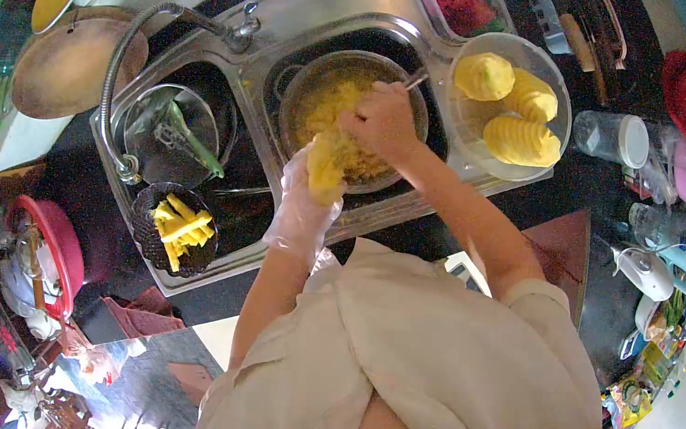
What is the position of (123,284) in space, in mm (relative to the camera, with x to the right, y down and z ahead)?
(-562, 163, 552)

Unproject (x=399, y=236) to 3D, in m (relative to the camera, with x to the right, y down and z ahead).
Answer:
(0.100, 0.038, 0.497)

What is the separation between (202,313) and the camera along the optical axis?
22.18 inches

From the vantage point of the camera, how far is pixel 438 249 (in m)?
0.485

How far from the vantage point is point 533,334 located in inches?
7.28

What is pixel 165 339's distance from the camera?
1573 mm

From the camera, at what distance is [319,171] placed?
0.380m

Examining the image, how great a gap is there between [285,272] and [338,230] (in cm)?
16.6

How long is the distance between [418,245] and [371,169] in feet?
0.616

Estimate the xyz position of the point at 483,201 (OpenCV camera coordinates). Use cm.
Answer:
(19.3, -2.2, 35.9)

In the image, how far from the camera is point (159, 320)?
566 millimetres

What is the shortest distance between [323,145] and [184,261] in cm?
38.9

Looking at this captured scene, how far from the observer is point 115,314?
1.888 ft

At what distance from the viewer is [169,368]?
67.96 inches

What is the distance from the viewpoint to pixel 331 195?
1.274 ft
